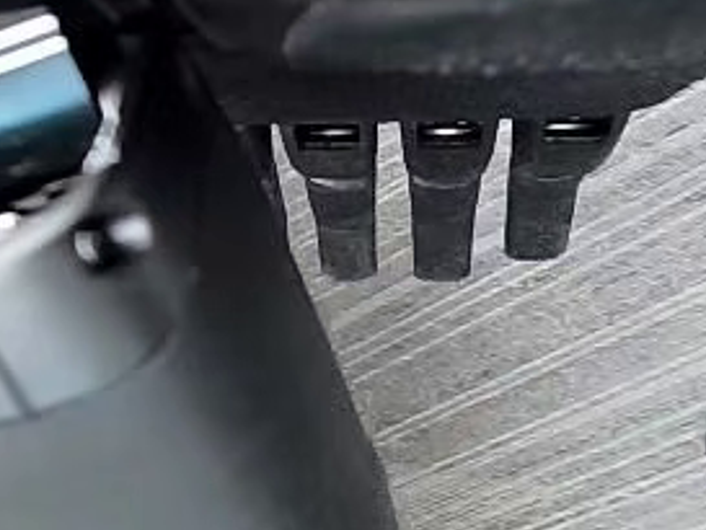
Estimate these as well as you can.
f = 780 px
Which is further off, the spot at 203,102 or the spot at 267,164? The spot at 267,164.
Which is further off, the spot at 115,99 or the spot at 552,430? The spot at 552,430.
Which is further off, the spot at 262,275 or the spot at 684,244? The spot at 684,244.
